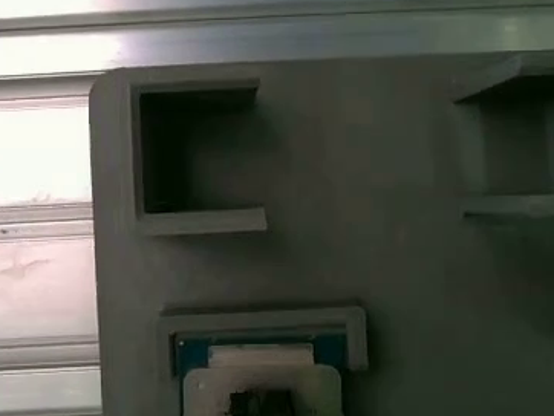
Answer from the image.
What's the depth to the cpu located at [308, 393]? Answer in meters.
approximately 0.167 meters
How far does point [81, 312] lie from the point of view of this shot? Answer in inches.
approximately 7.1 inches
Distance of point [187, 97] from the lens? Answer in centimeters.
approximately 14.9 centimeters
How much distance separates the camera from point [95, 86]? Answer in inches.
approximately 6.9 inches
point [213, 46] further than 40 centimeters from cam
no
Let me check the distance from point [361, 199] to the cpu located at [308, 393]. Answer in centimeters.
approximately 5.7 centimeters
